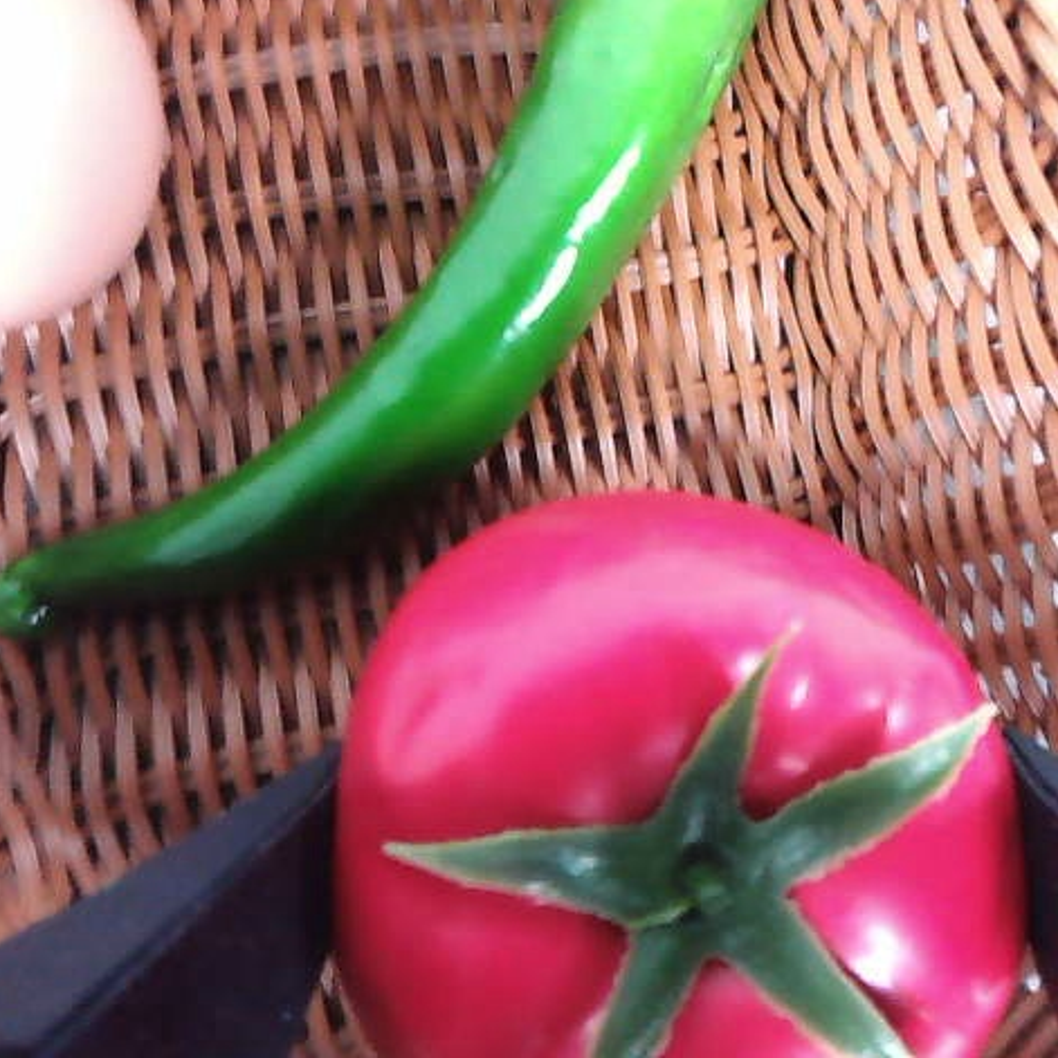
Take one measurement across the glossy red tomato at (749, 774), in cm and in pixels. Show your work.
Actual span ≈ 7.0 cm
Endpoints: (342, 774), (1014, 774)
Span in pixels = 1014 − 342 = 672 px
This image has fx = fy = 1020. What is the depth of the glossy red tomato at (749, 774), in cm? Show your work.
Depth = focal length × actual span ÷ span in pixels = 1020 × 7.0 ÷ 672 = 10.6 cm
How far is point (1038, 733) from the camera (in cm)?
15.2
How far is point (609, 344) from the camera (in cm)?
17.6
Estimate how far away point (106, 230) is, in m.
0.142
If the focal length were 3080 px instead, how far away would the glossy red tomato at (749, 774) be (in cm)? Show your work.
Depth = focal length × actual span ÷ span in pixels = 3080 × 7.0 ÷ 672 = 32.1 cm
